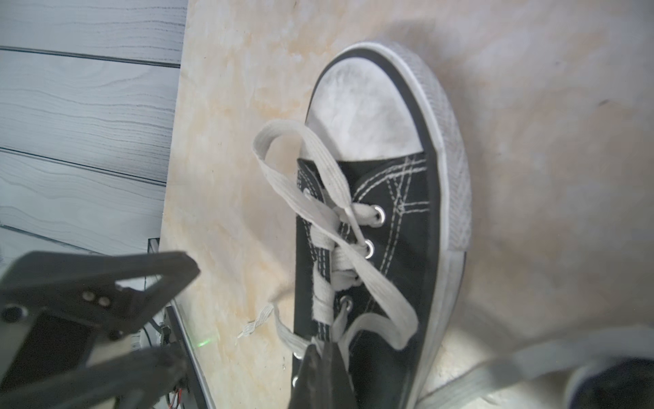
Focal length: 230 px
Input: How big is the gap between the gripper tips and the shoe located at [378, 199]?
Output: roughly 2.4 inches
